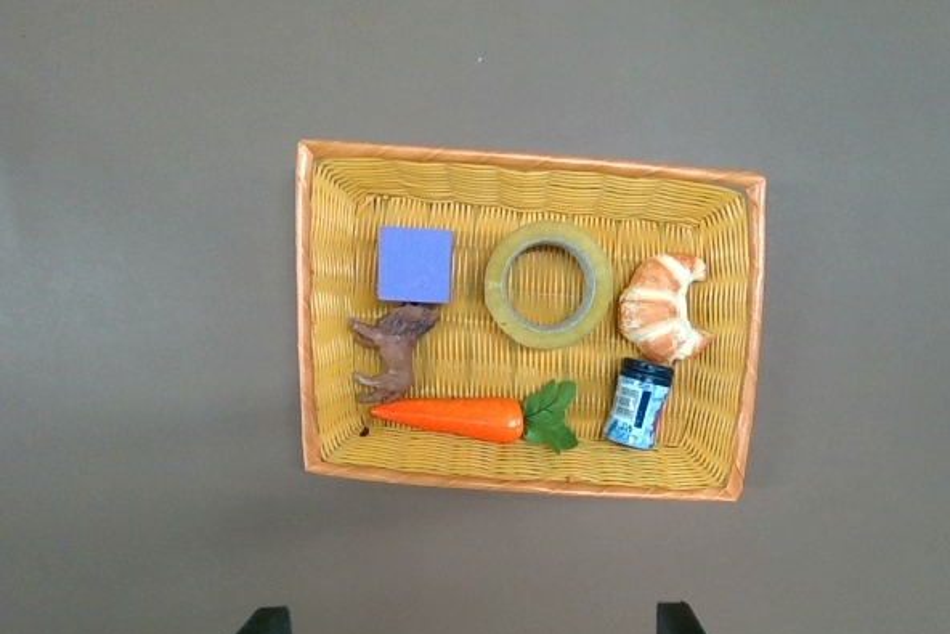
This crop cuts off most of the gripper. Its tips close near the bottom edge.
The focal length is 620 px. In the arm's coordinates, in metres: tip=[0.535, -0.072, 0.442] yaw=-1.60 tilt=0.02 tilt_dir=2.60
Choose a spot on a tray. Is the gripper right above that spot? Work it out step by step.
Tray: pixel (530, 158)
Spot straight below the gripper: (507, 387)
Gap right in the picture ≈ 0.023 m
Gap up in the picture ≈ 0.197 m
Picture right, in the arm's axes = (cos(yaw), sin(yaw)) = (cos(-1.60), sin(-1.60)) = (-0.029, -1.000)
Picture up, in the arm's axes = (-sin(yaw), cos(yaw)) = (1.000, -0.029)
Move = gap right × picture right + gap up × picture up = 0.023 × (-0.029, -1.000) + 0.197 × (1.000, -0.029) = (0.196, -0.029) m
Goal = tip + move = (0.535, -0.072) + (0.196, -0.029) = (0.731, -0.101) m
Distance to move = √(0.196² + (-0.029)²) = 0.198 m
Lined up (within 0.02 m)? 0.198 ≥ 0.02, so no
